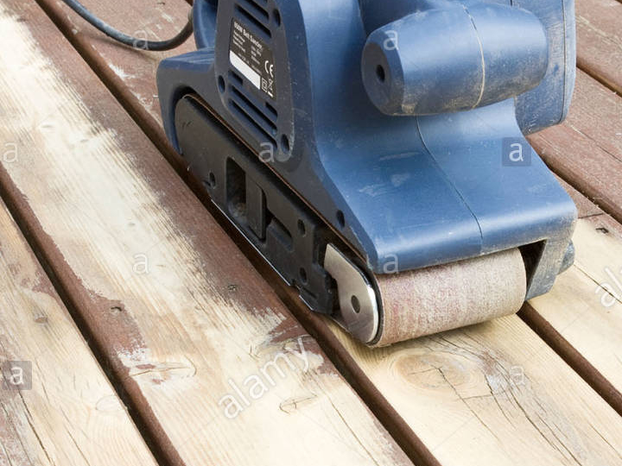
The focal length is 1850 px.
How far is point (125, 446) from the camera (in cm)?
85.5
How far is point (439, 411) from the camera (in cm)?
88.5
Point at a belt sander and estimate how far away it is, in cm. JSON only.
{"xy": [381, 108], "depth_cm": 84.8}
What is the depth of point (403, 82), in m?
0.827
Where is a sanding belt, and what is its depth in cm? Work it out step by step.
Location: (449, 295)
Edge pixels: (382, 314), (525, 274)
Apparent size = √((525 − 382)² + (314 − 274)²) = 148 px
Real size ≈ 7.2 cm
Depth = focal length × real size ÷ apparent size = 1850 × 7.2 ÷ 148 = 90.0 cm
